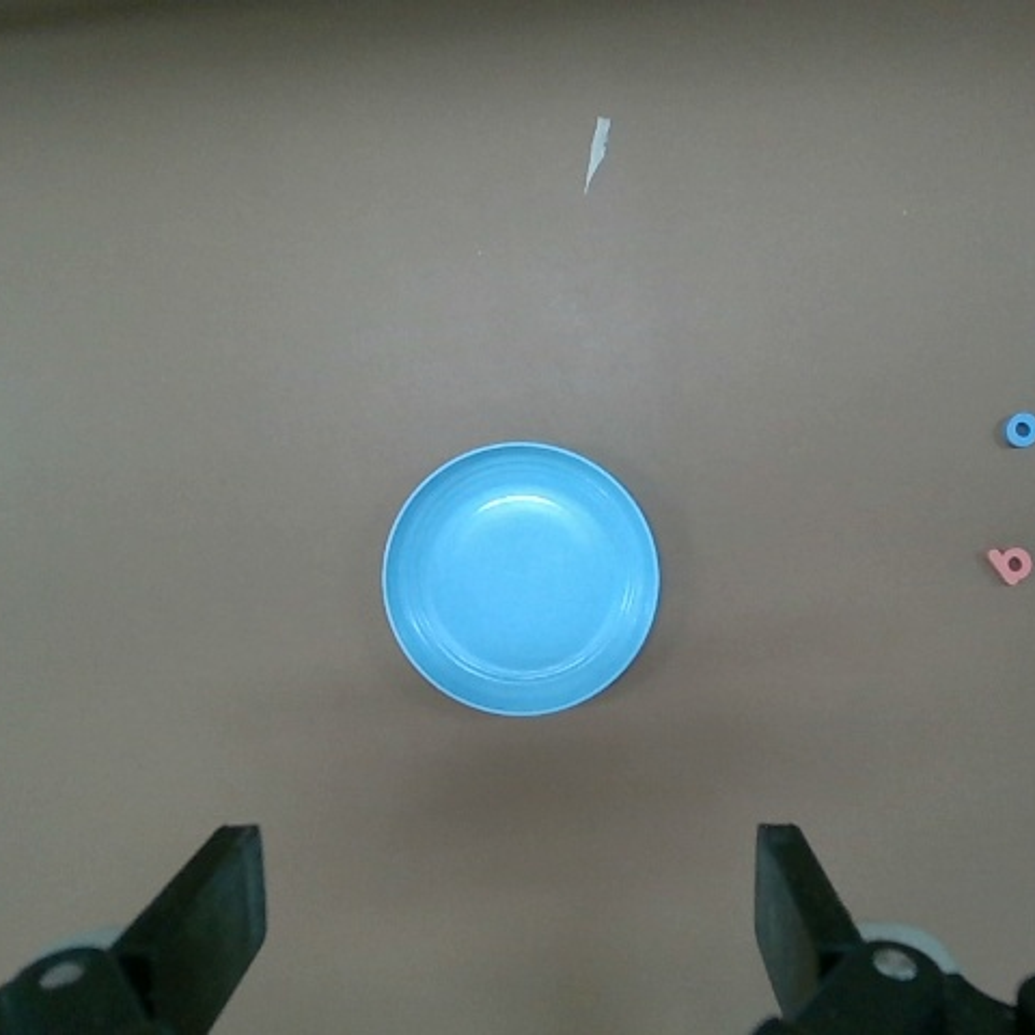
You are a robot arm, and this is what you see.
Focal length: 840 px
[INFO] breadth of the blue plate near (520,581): 7.8 inches
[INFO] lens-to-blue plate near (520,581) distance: 24.3 inches
